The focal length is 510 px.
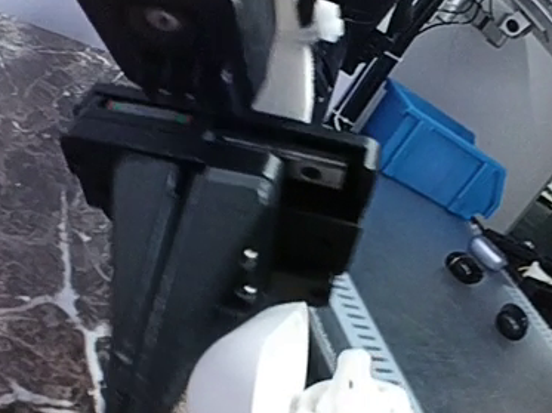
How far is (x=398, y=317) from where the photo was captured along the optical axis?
42.2 centimetres

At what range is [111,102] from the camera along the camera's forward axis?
157 mm

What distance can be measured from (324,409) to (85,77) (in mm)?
490

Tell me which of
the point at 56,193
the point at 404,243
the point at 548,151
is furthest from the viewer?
the point at 548,151

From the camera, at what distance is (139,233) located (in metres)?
0.133

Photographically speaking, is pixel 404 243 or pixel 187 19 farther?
pixel 404 243

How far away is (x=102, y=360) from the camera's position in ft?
0.781

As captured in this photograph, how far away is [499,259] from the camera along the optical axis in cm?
65.7

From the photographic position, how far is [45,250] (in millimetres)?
276

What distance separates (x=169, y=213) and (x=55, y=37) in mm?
503

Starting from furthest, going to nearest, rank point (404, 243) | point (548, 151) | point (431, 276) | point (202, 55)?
point (548, 151), point (404, 243), point (431, 276), point (202, 55)

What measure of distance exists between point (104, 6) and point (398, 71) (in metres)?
0.963

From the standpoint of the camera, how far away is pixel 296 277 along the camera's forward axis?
0.578 ft

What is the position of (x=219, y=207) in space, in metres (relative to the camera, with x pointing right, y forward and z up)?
(-0.015, 0.134, 0.000)

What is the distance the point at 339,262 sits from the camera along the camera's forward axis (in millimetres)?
172

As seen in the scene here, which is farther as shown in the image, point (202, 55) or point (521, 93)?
point (521, 93)

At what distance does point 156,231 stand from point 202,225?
1.3 cm

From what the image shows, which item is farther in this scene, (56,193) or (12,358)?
(56,193)

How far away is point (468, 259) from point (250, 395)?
1.836 ft

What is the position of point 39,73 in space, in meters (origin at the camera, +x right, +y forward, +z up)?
(-0.229, 0.444, 0.129)

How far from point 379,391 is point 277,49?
8.7 cm

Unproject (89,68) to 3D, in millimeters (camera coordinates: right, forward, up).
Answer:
(-204, 515, 149)

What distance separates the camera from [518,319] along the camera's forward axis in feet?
1.687
